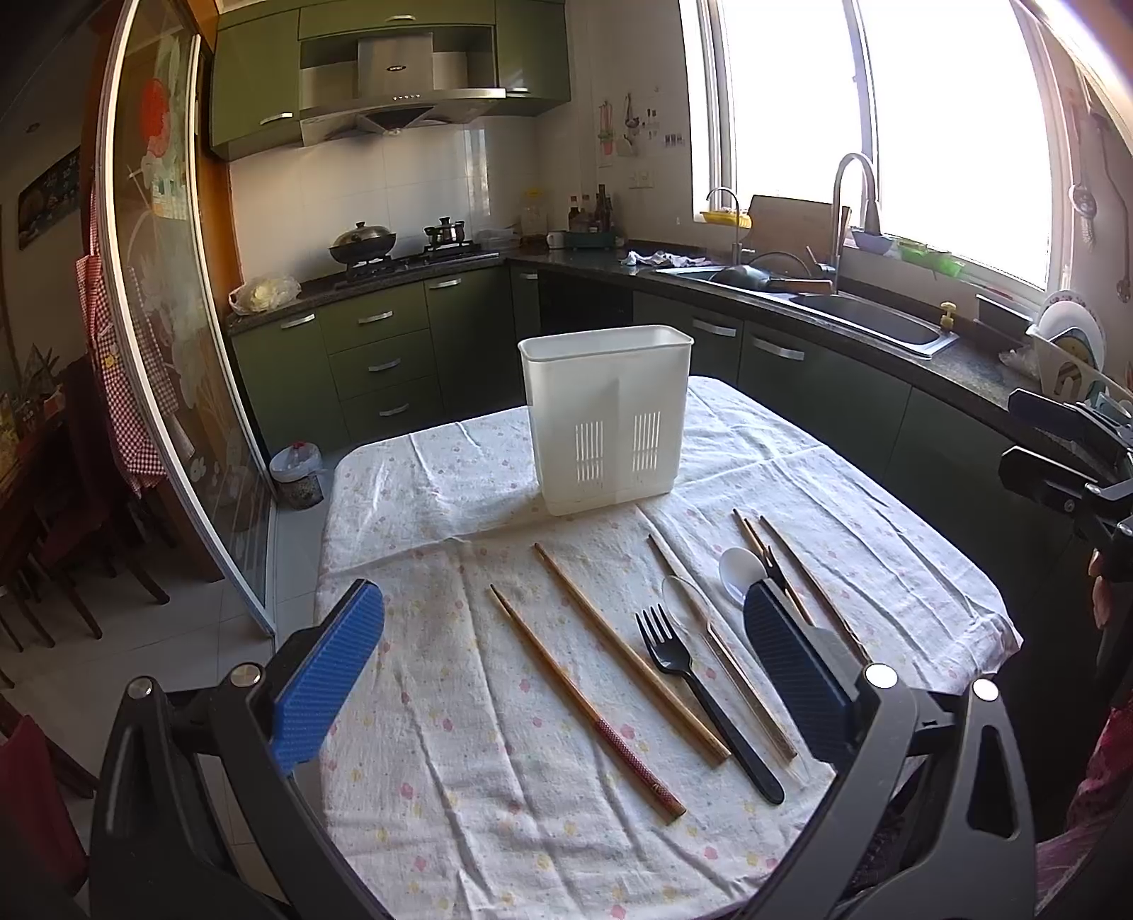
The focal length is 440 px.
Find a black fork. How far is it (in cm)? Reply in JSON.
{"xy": [698, 700], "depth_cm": 24.4}
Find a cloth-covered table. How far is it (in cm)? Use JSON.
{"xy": [440, 763], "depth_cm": 21.5}
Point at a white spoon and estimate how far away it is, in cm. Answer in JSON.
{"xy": [741, 566], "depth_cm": 32.7}
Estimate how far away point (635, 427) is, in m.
0.380
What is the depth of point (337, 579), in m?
0.351
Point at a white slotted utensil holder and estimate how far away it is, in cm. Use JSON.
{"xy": [608, 418], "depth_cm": 36.8}
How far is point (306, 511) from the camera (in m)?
1.601
